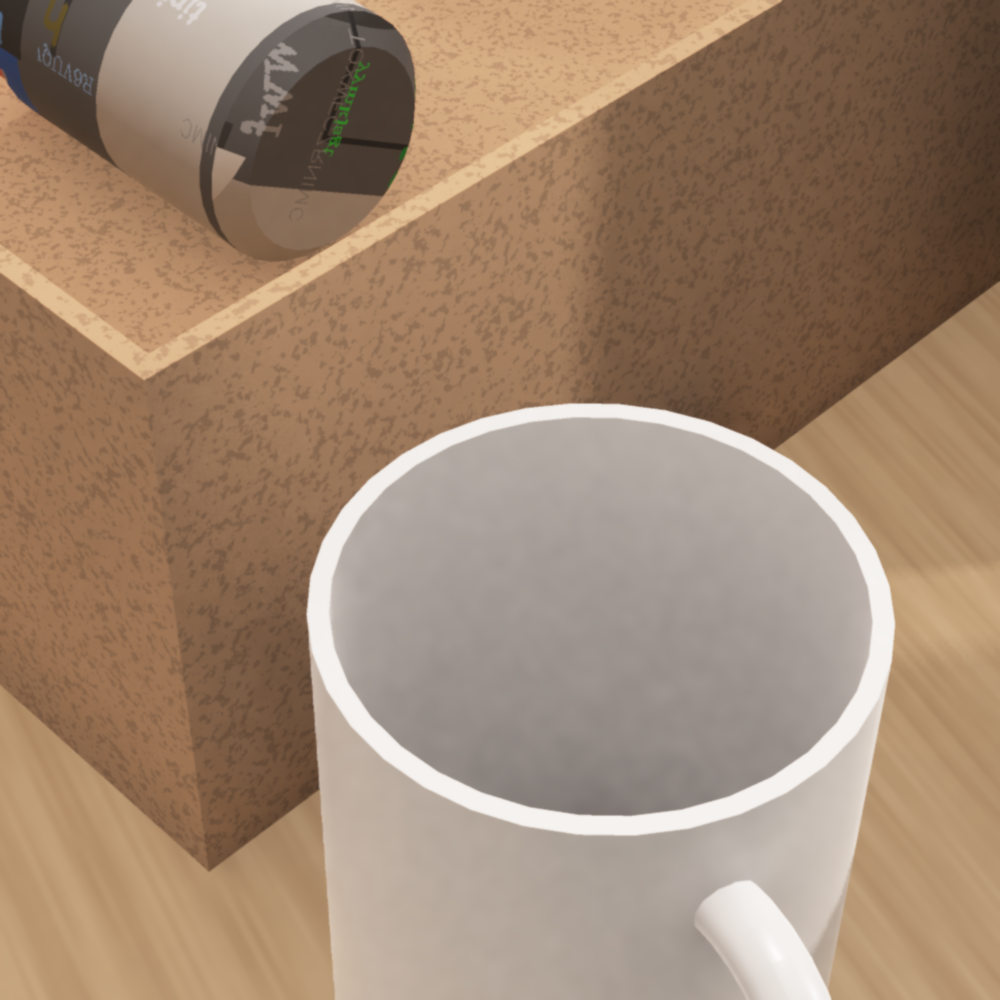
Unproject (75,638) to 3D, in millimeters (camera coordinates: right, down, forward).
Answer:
(-76, 25, 411)

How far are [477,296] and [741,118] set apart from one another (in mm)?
68

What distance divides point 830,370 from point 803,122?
0.079 metres

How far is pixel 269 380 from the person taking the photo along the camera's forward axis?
1.180 ft

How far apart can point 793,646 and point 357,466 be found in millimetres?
80

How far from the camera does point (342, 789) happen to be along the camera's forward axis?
1.061ft

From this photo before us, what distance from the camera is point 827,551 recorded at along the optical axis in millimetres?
342

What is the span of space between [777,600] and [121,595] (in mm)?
109

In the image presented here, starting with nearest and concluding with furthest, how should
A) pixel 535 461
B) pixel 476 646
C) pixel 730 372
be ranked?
1. pixel 535 461
2. pixel 476 646
3. pixel 730 372

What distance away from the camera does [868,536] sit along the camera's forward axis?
485mm

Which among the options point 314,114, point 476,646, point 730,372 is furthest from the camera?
point 314,114

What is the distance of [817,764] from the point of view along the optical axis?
304mm

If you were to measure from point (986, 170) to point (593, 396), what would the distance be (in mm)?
128

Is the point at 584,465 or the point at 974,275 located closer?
the point at 584,465

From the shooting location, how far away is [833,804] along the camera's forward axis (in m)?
0.315

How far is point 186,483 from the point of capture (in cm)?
35.8

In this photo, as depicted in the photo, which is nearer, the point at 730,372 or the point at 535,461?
the point at 535,461

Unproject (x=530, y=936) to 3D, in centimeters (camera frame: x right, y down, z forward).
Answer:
(0.4, 5.9, 31.3)

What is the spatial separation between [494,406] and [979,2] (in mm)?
140

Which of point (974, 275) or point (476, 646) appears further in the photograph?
point (974, 275)

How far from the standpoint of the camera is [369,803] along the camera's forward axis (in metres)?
0.316

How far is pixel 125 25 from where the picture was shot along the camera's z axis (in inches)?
20.41

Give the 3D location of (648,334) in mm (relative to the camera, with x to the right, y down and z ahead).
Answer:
(28, -31, 438)
